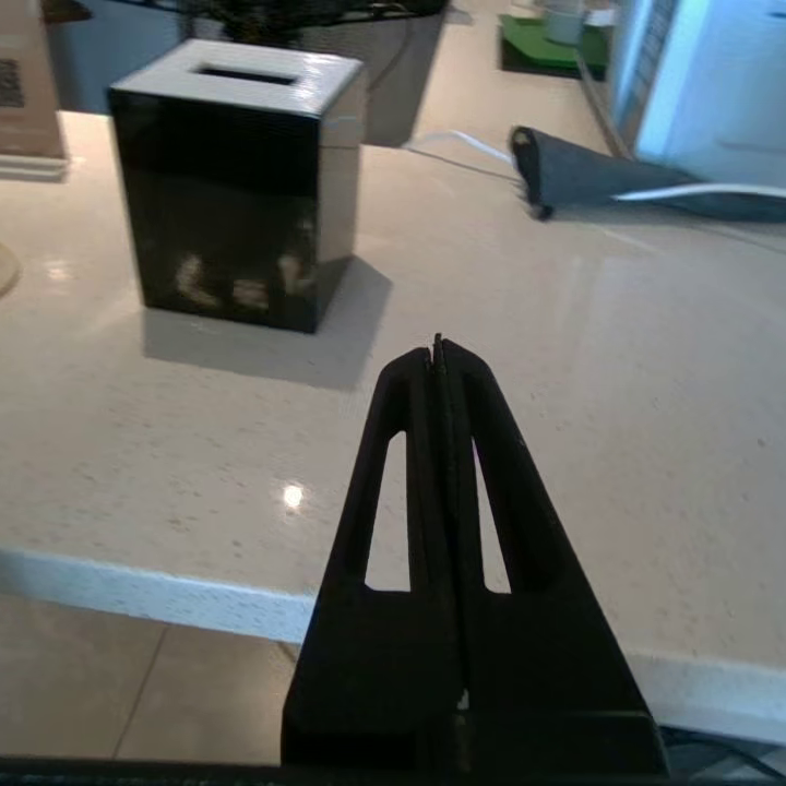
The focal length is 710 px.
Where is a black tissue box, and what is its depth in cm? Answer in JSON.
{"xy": [235, 116], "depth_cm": 38.1}
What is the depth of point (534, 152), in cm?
61.3
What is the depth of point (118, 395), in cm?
40.7
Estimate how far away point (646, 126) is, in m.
0.638
